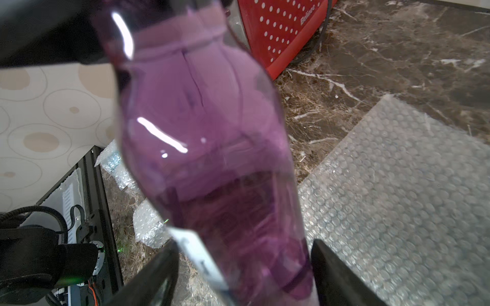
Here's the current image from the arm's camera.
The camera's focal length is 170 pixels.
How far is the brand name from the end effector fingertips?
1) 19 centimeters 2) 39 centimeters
2) 39 centimeters
